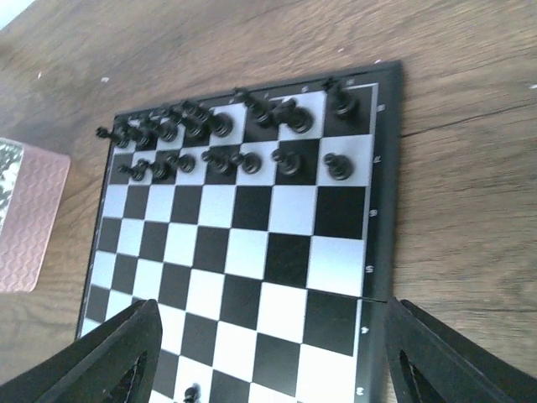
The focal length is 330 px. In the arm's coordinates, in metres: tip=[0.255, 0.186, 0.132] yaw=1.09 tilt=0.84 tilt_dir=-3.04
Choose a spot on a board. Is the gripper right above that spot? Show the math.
Board: pixel (265, 266)
Going straight down, the gripper lands at: (368, 301)
Error right in the image ≈ -0.066 m
Error up in the image ≈ 0.020 m
Image right, in the arm's axes = (cos(yaw), sin(yaw)) = (cos(1.09), sin(1.09)) = (0.462, 0.887)
Image up, in the arm's axes = (-sin(yaw), cos(yaw)) = (-0.887, 0.462)
Move = error right × image right + error up × image up = -0.066 × (0.462, 0.887) + 0.020 × (-0.887, 0.462) = (-0.048, -0.049) m
Target = tip + move = (0.255, 0.186) + (-0.048, -0.049) = (0.207, 0.137) m
Length of the move = √((-0.048)² + (-0.049)²) = 0.069 m
Lined up (within 0.02 m)? 0.069 ≥ 0.02, so no
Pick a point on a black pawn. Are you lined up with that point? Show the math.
Black pawn: pixel (340, 165)
Going straight down, the gripper lands at: (368, 301)
Error right in the image ≈ -0.008 m
Error up in the image ≈ 0.076 m
Image right, in the arm's axes = (cos(yaw), sin(yaw)) = (cos(1.09), sin(1.09)) = (0.462, 0.887)
Image up, in the arm's axes = (-sin(yaw), cos(yaw)) = (-0.887, 0.462)
Move = error right × image right + error up × image up = -0.008 × (0.462, 0.887) + 0.076 × (-0.887, 0.462) = (-0.071, 0.028) m
Target = tip + move = (0.255, 0.186) + (-0.071, 0.028) = (0.184, 0.214) m
Length of the move = √((-0.071)² + 0.028²) = 0.076 m
Lined up (within 0.02 m)? 0.076 ≥ 0.02, so no
